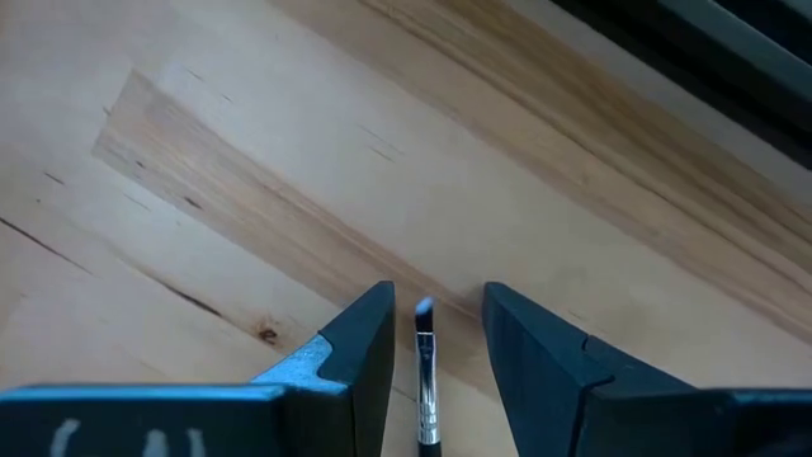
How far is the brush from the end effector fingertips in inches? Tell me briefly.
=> Around 0.3in to the brush.
